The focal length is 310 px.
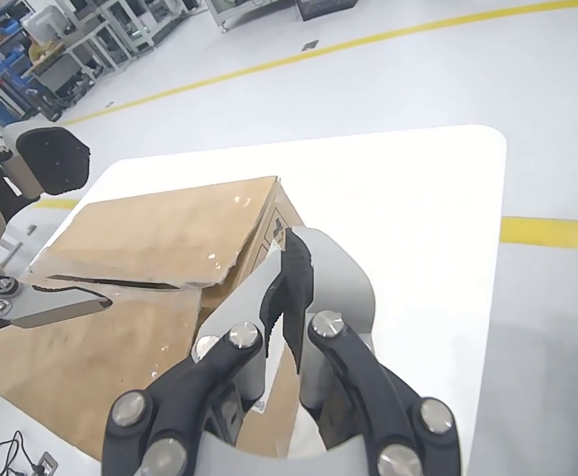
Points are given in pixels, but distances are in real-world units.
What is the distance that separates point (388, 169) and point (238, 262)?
30.9 cm

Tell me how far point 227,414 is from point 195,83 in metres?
3.201

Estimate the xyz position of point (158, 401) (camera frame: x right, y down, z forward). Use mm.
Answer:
(-31, 39, 71)

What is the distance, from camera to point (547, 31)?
1.404 m

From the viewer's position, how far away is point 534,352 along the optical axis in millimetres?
743

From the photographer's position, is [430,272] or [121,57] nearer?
[430,272]

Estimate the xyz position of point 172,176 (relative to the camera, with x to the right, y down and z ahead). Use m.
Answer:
(-0.276, -0.140, 0.726)

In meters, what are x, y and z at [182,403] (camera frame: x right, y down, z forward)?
(-0.024, 0.036, 0.065)

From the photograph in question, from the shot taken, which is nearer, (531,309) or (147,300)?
(147,300)

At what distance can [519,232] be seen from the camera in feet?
3.063

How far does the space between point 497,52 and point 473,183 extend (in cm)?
156.8

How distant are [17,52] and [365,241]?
20.596 ft

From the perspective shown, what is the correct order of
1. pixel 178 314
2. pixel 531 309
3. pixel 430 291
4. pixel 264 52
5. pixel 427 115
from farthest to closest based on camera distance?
pixel 264 52
pixel 427 115
pixel 531 309
pixel 430 291
pixel 178 314

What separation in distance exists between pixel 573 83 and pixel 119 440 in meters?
1.745

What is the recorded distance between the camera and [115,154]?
8.528 ft

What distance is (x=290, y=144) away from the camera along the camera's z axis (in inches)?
23.58

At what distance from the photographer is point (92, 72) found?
4433 mm

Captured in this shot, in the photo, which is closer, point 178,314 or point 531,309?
point 178,314

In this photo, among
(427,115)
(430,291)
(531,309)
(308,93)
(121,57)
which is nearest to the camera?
(430,291)

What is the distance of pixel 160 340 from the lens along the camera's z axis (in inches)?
8.44

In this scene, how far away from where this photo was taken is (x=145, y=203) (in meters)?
0.353

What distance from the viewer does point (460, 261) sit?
0.330 metres

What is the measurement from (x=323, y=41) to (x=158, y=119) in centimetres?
149.9
